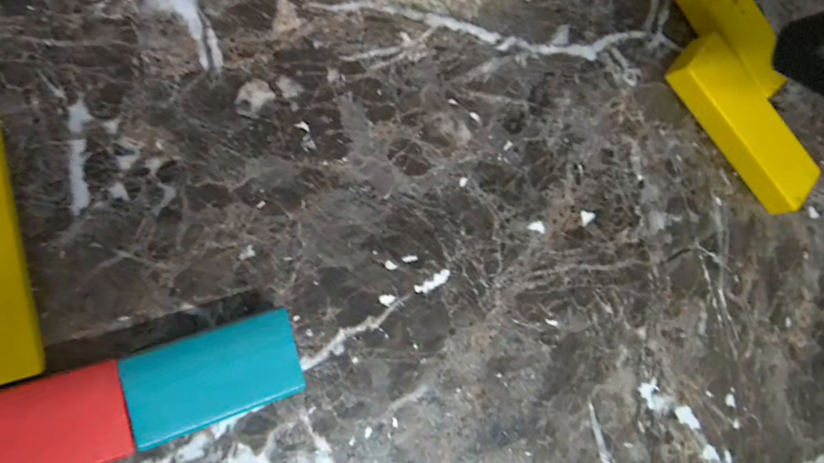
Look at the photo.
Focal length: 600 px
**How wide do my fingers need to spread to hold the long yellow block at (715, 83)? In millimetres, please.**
33 millimetres

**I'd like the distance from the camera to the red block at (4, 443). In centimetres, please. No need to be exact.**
18 centimetres

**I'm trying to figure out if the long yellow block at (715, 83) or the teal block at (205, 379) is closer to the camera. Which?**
The teal block

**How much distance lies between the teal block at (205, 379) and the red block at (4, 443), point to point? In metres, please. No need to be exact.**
0.06 metres

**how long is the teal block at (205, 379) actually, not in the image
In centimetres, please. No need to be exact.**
6 centimetres

